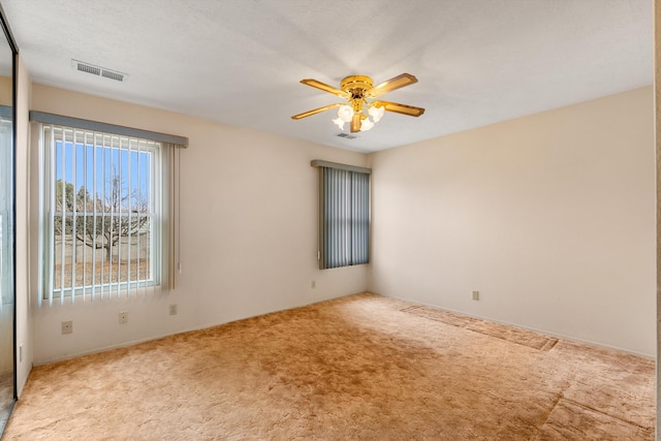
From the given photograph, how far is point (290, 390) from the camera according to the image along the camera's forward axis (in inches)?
94.3

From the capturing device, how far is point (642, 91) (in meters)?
2.97

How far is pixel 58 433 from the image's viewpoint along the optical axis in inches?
75.4

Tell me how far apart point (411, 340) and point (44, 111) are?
13.9ft

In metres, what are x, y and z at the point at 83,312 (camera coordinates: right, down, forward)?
(-2.40, 0.89, 3.04)

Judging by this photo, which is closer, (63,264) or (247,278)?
(63,264)

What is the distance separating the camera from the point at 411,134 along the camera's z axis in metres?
4.50

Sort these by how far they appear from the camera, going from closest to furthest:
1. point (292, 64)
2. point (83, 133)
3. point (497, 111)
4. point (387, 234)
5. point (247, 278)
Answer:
1. point (292, 64)
2. point (83, 133)
3. point (497, 111)
4. point (247, 278)
5. point (387, 234)

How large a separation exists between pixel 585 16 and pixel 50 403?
4408 mm

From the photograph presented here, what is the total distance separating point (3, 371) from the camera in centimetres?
196

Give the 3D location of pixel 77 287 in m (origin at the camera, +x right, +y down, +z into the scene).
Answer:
(-2.40, 0.64, 2.98)

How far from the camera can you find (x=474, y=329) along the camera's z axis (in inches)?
148

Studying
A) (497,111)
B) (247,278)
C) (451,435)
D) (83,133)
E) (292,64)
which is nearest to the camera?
(451,435)

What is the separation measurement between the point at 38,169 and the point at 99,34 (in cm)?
145

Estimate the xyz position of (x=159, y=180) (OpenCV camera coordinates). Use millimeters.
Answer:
(-1909, -450, 3496)

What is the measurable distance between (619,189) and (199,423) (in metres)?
4.20

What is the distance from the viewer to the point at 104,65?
2555 millimetres

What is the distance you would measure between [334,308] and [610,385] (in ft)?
10.1

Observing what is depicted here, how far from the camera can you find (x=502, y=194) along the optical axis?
13.1 ft

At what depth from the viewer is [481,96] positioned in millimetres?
3158

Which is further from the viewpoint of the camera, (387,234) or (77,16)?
(387,234)

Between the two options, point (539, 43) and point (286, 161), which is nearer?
point (539, 43)

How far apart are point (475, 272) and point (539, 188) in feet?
4.31
